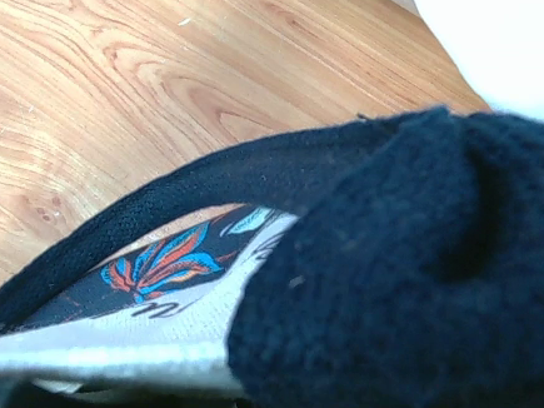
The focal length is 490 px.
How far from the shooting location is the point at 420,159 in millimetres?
66

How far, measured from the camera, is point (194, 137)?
0.291 meters

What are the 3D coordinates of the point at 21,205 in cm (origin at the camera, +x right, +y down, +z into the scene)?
(-14.7, 0.2, 29.9)

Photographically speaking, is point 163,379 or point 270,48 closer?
point 163,379

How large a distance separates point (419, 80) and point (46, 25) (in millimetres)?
221

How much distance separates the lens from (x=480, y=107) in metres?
0.276

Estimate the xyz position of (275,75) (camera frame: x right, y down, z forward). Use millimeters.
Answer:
(3, -74, 288)

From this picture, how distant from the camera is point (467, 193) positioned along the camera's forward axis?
0.060 m

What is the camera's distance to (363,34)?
283 millimetres

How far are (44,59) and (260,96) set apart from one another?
0.130 metres

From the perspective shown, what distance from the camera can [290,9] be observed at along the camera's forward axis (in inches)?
11.34

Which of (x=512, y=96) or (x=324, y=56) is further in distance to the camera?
(x=324, y=56)

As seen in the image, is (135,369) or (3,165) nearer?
(135,369)

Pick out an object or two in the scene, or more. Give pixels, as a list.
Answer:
- navy strap (482, 260)

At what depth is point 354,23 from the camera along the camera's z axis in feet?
0.932

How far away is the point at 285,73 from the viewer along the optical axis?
287 mm

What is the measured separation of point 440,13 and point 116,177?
0.205 m

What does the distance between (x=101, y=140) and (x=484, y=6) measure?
222 millimetres
